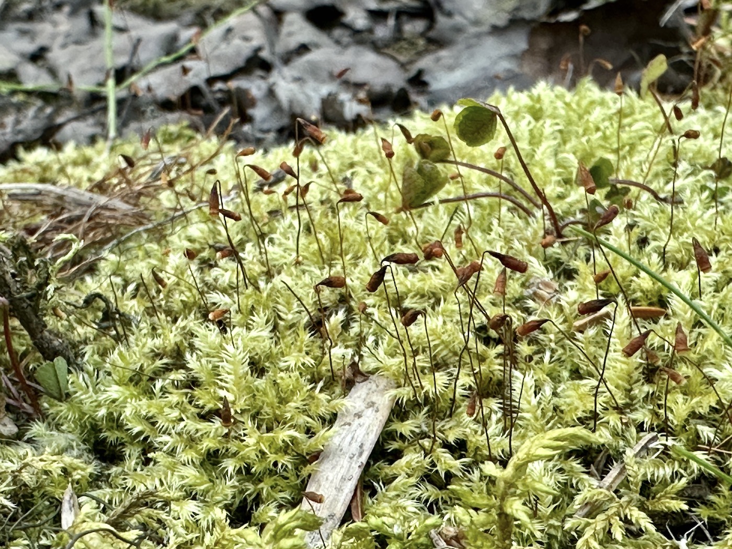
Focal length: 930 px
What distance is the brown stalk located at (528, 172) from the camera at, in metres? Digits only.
0.161
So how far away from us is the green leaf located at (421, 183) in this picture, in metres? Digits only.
0.161
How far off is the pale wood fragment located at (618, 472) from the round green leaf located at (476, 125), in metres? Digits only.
0.060
